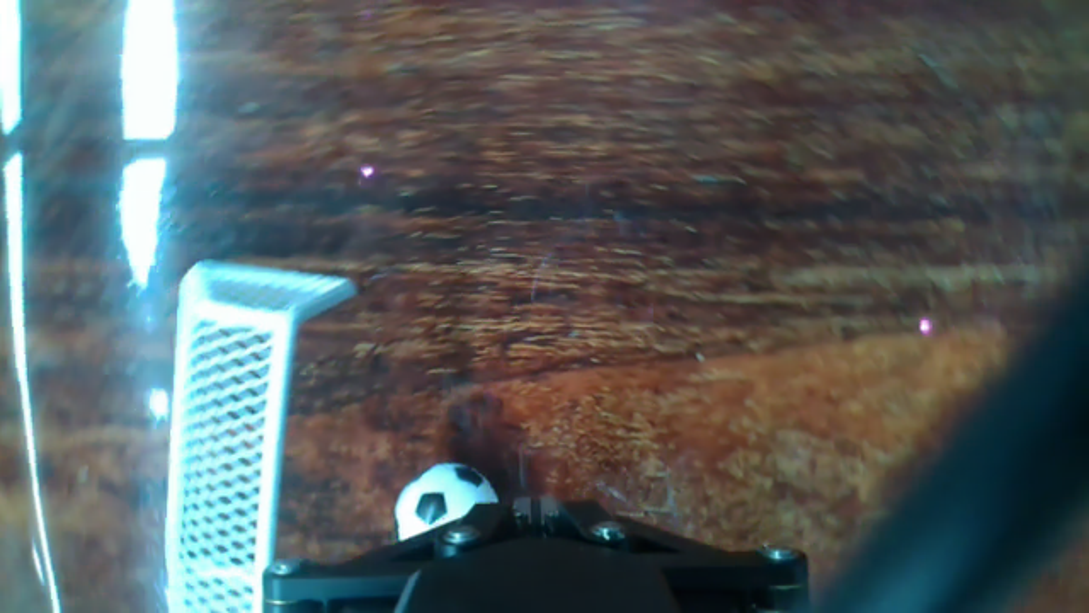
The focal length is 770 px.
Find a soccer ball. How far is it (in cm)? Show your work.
Position in the image: (436, 499)
Endpoints: (396, 512), (483, 478)
Apparent size = √((483 - 396)² + (512 - 478)²) = 93 px
Actual size ≈ 3.0 cm
Distance from the camera = focal length × actual size / apparent size = 770 × 3.0 / 93 = 24.8 cm
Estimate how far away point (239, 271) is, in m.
0.27
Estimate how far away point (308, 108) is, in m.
0.27
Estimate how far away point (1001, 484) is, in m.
0.27
